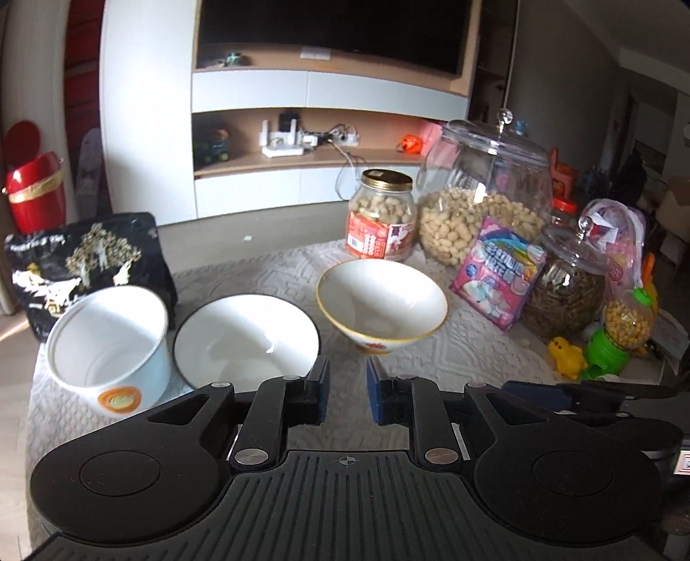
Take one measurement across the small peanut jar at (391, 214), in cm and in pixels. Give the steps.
Physical size ≈ 11.7 cm
Endpoints: (348, 211), (416, 217)
Size in the image = sqrt((416 - 348)^2 + (217 - 211)^2) = 68 px
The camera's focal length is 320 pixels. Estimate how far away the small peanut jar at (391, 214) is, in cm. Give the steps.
Depth = focal length * physical size / size in the image = 320 * 11.7 / 68 = 55.1 cm
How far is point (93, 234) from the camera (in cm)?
27.6
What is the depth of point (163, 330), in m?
0.267
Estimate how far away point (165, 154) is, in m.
1.274
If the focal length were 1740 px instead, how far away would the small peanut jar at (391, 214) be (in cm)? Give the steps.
Depth = focal length * physical size / size in the image = 1740 * 11.7 / 68 = 299.4 cm
